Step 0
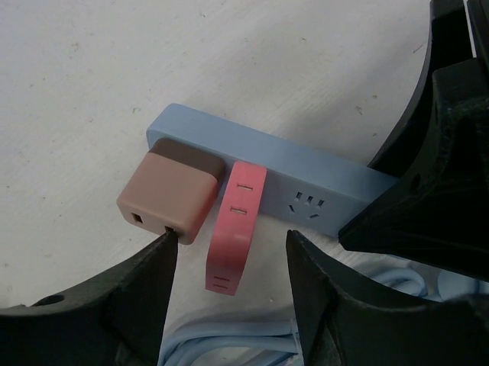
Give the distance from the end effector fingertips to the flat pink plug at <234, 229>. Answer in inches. It measures 1.0in.
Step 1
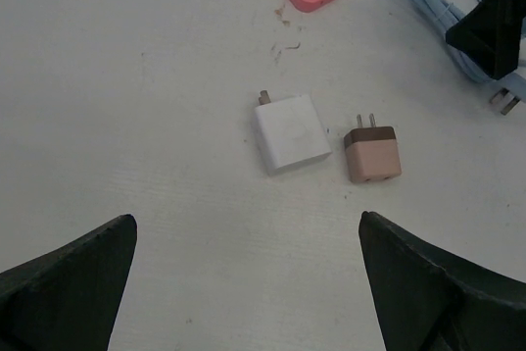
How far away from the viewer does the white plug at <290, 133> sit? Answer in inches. It's roughly 12.4in from the lens.
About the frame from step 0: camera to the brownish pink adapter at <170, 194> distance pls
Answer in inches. Depth: 5.6in.
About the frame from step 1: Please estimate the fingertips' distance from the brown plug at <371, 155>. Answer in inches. About 8.0in straight-line.
